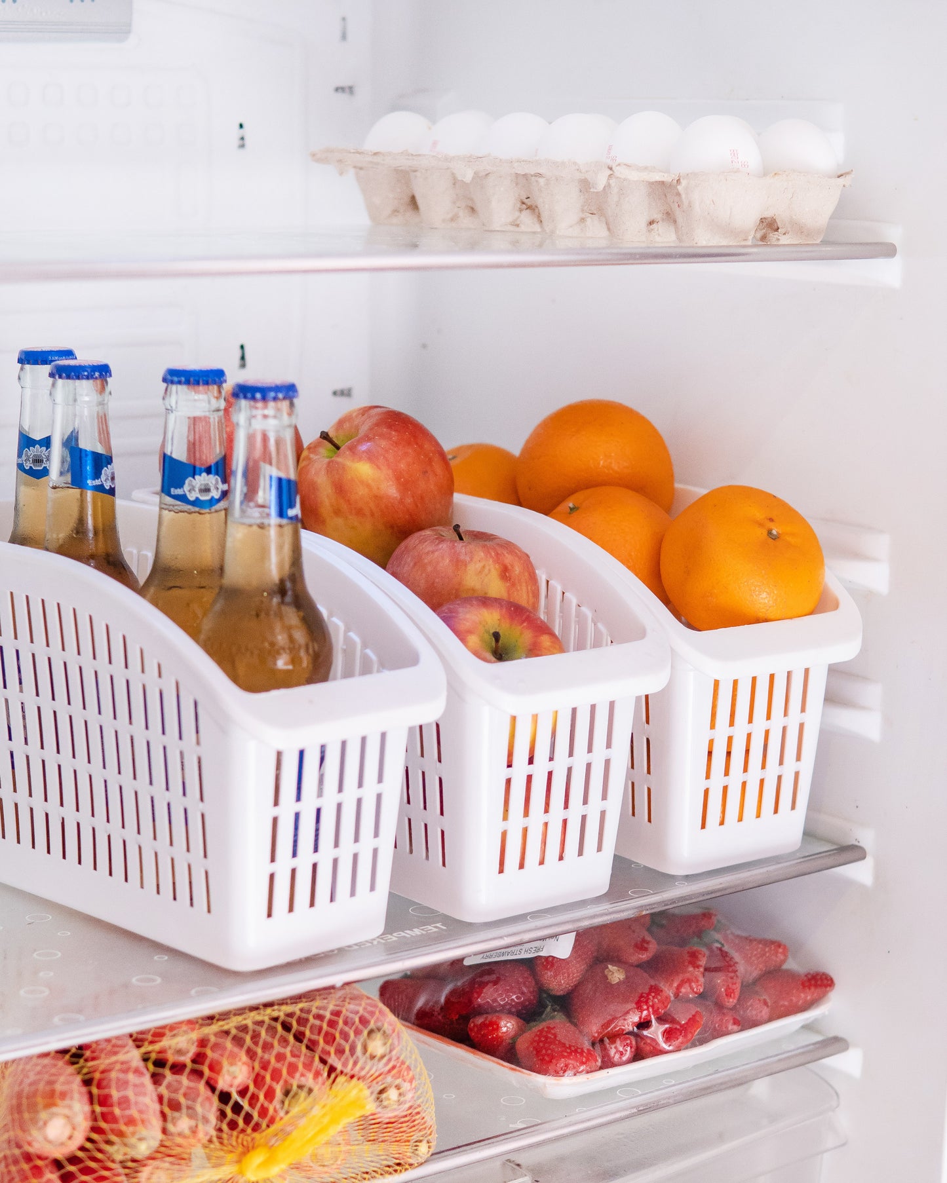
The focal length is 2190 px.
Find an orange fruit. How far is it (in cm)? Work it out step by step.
Location: (741, 560)
Opposite edges: (660, 555), (824, 564)
Span in pixels = sqrt((824 - 660)^2 + (564 - 555)^2) = 164 px
Physical span ≈ 8.2 cm
Depth = focal length * physical span / span in pixels = 2190 * 8.2 / 164 = 109.5 cm
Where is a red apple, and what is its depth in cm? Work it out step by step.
Location: (374, 481)
Opposite edges: (299, 494), (452, 469)
Span in pixels = sqrt((452 - 299)^2 + (494 - 469)^2) = 155 px
Physical span ≈ 7.9 cm
Depth = focal length * physical span / span in pixels = 2190 * 7.9 / 155 = 111.6 cm
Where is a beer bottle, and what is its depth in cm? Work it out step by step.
Location: (264, 555)
Opposite edges: (259, 382), (269, 688)
Span in pixels = sqrt((269 - 259)^2 + (688 - 382)^2) = 306 px
Physical span ≈ 13.6 cm
Depth = focal length * physical span / span in pixels = 2190 * 13.6 / 306 = 97.3 cm
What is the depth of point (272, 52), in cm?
129.9
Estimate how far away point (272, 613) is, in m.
0.980
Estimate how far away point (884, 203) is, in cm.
113.9
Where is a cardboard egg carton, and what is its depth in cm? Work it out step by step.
Location: (587, 200)
Opposite edges: (312, 158), (833, 209)
Span in pixels = sqrt((833 - 312)^2 + (209 - 158)^2) = 523 px
Physical span ≈ 27.2 cm
Depth = focal length * physical span / span in pixels = 2190 * 27.2 / 523 = 113.9 cm
